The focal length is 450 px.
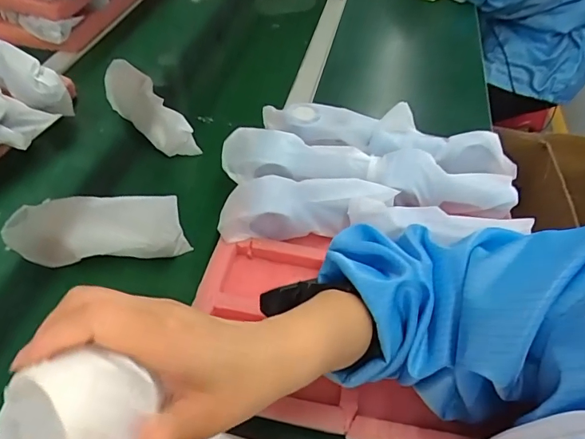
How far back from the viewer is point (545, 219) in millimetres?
1197

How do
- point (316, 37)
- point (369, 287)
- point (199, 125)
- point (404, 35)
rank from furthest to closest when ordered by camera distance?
1. point (404, 35)
2. point (316, 37)
3. point (199, 125)
4. point (369, 287)

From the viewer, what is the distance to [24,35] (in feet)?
2.601

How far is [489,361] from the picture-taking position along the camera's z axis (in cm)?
28.9

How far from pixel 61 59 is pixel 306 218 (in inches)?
24.55

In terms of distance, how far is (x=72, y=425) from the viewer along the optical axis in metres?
0.191

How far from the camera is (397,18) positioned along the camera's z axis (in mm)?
1120

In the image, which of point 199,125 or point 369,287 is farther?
point 199,125

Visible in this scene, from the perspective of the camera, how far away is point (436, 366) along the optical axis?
340mm

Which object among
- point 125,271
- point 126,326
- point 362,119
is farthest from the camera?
point 362,119

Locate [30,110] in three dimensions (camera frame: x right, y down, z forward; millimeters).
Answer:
(-368, -153, 619)

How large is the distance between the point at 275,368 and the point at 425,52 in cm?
111.7

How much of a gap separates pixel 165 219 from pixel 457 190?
338mm

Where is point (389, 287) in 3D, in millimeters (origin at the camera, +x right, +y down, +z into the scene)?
(71, 50, 330)

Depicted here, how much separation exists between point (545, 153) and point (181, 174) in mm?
932

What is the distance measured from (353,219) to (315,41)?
663 mm

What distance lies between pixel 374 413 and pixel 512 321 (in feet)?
0.576

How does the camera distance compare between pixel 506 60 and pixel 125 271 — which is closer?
pixel 125 271

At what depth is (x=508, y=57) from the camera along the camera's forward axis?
123.4 cm

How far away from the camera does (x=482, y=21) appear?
116.4cm

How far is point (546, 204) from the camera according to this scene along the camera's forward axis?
117.9 centimetres

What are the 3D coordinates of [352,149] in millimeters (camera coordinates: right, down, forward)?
(74, -87, 556)

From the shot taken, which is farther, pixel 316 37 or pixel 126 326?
pixel 316 37
